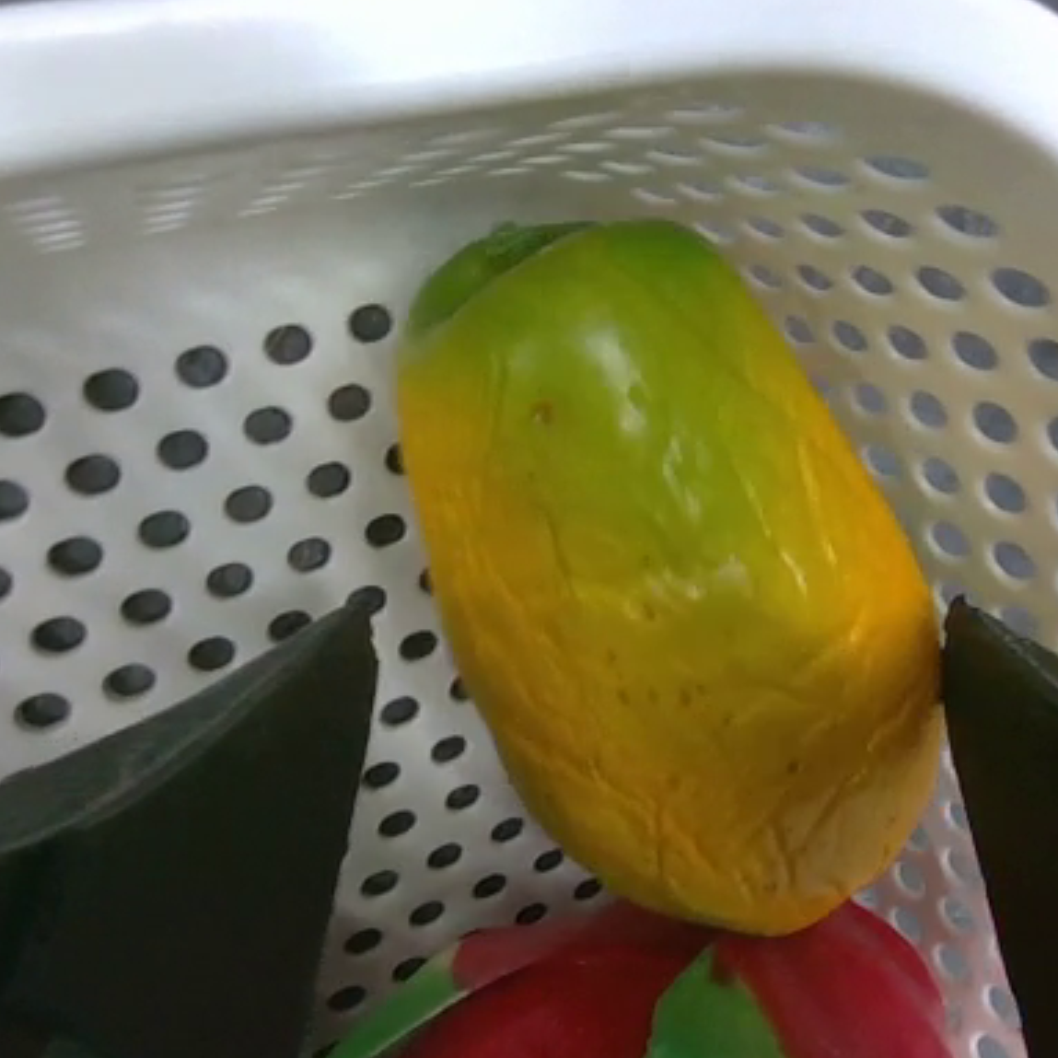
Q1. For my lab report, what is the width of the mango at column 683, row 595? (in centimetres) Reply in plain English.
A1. The mango at column 683, row 595 is approximately 5.7cm in width.

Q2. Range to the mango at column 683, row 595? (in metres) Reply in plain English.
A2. Seen from the camera, the mango at column 683, row 595 lies at a depth of 0.123m.

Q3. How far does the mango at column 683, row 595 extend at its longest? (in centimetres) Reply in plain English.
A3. In the real world, the longest dimension of the mango at column 683, row 595 is about 10.2cm.

